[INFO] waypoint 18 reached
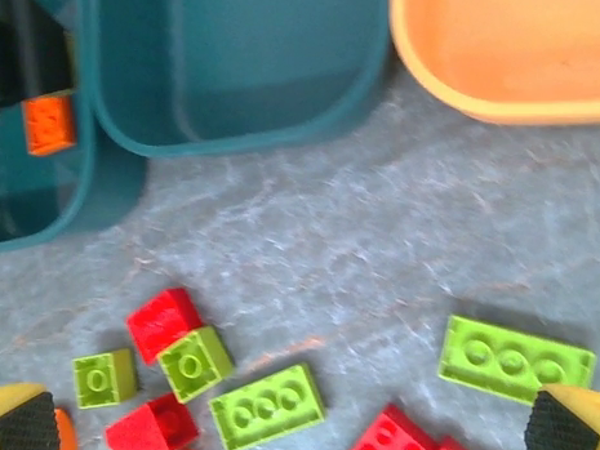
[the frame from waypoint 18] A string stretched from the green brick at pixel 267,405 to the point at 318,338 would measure 4.8 centimetres.
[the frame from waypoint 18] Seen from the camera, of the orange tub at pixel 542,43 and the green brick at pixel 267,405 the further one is the green brick.
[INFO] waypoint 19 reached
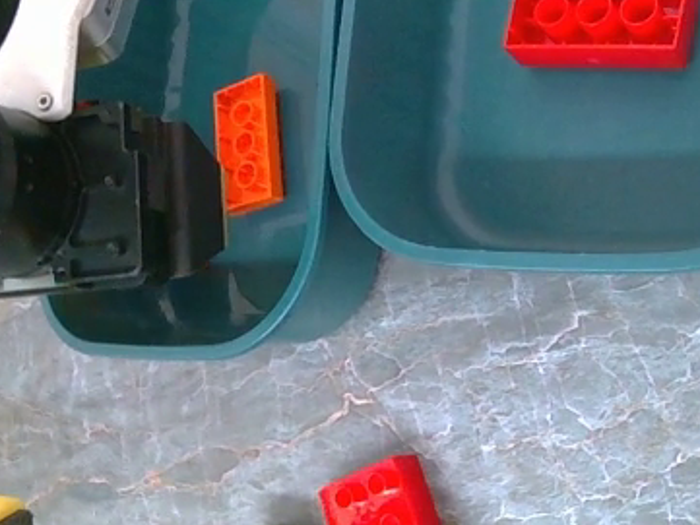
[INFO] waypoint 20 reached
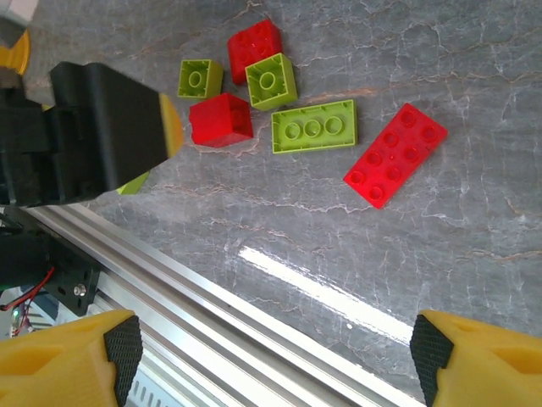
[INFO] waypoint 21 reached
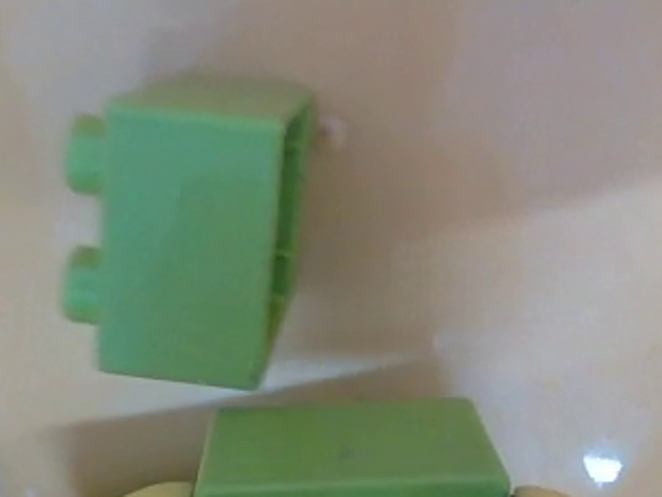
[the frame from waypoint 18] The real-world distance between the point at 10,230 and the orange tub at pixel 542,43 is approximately 36.9 centimetres.
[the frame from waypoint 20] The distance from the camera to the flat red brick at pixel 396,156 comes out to 21.0 centimetres.
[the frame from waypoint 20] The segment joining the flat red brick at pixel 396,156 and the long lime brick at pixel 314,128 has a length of 6.5 centimetres.
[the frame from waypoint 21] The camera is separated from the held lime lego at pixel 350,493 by 8.4 centimetres.
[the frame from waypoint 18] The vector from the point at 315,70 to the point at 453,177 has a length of 10.1 centimetres.
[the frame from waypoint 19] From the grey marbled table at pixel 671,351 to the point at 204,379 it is 21.9 centimetres.
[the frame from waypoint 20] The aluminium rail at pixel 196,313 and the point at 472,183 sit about 25.5 centimetres from each other.
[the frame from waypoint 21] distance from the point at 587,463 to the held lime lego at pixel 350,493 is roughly 6.5 centimetres
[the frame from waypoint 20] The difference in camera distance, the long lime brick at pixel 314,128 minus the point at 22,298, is -13.1 centimetres.
